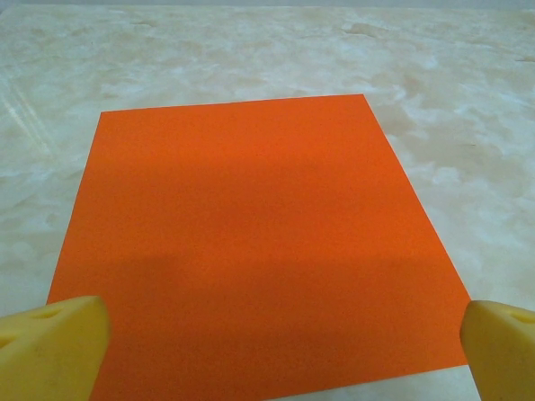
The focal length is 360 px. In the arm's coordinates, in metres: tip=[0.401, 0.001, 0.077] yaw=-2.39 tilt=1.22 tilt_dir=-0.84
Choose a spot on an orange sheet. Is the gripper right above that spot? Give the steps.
Orange sheet: at (254, 239)
Going straight down, the gripper lands at: (275, 385)
Offset right in the picture ≈ -0.013 m
Offset up in the picture ≈ 0.068 m
Picture right, in the arm's axes = (cos(yaw), sin(yaw)) = (cos(-2.39), sin(-2.39)) = (-0.731, -0.683)
Picture up, in the arm's axes = (-sin(yaw), cos(yaw)) = (0.683, -0.731)
Move = offset right × picture right + offset up × picture up = -0.013 × (-0.731, -0.683) + 0.068 × (0.683, -0.731) = (0.056, -0.041) m
Goal = tip + move = (0.401, 0.001) + (0.056, -0.041) = (0.457, -0.040) m
Length of the move = √(0.056² + (-0.041)²) = 0.069 m
Lined up (within 0.02 m)? 0.069 ≥ 0.02, so no
